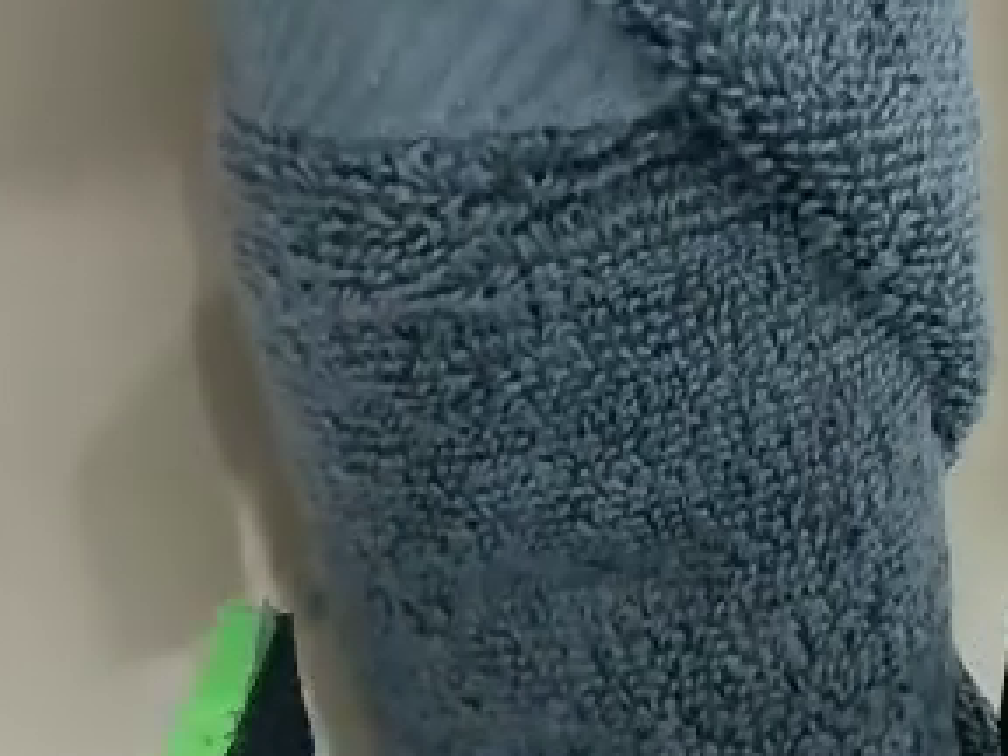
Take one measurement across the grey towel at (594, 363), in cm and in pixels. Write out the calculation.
Actual span ≈ 7.0 cm
Edge pixels: (260, 392), (989, 329)
Span in pixels = sqrt((989 - 260)^2 + (392 - 329)^2) = 732 px
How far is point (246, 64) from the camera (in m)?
0.099
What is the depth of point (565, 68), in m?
0.090
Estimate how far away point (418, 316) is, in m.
0.101
